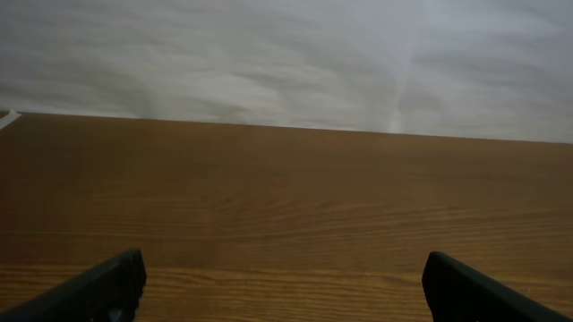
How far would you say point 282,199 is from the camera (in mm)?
421

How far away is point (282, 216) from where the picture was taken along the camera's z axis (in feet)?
1.28

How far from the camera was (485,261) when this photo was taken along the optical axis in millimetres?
341

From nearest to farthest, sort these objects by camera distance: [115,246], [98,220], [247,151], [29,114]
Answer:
[115,246] → [98,220] → [247,151] → [29,114]

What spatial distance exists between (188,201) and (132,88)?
0.35 metres

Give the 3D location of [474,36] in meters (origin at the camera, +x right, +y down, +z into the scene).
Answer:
(0.377, -0.245, 0.560)

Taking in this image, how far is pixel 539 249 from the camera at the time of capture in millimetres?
365

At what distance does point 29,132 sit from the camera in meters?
0.55

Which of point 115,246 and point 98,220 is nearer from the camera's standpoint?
point 115,246

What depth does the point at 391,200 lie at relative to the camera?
0.43 metres

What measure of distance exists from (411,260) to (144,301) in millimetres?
287

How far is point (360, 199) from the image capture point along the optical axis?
431mm

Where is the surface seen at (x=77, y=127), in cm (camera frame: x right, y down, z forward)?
(-41.3, -6.9, 58.2)

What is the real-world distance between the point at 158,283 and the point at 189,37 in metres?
0.46

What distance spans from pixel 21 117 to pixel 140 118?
0.24 m

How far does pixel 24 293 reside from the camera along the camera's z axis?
0.900 ft

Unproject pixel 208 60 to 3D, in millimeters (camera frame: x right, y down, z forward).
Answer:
(-148, -205, 584)

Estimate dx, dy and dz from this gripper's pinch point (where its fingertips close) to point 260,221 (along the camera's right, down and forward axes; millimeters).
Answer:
(-27, 42, 282)

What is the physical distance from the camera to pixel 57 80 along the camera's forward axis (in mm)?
603

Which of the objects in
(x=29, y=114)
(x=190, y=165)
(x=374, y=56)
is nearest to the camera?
(x=190, y=165)

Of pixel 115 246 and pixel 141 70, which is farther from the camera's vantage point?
pixel 141 70

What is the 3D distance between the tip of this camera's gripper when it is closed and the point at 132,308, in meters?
0.05

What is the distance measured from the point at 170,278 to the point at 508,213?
47.3 cm

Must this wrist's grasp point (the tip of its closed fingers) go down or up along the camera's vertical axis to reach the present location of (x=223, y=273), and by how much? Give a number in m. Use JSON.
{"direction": "down", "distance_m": 0.082}

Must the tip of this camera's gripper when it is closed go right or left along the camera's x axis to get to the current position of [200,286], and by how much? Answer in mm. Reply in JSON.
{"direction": "left", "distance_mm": 82}

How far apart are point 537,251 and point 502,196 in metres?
0.12
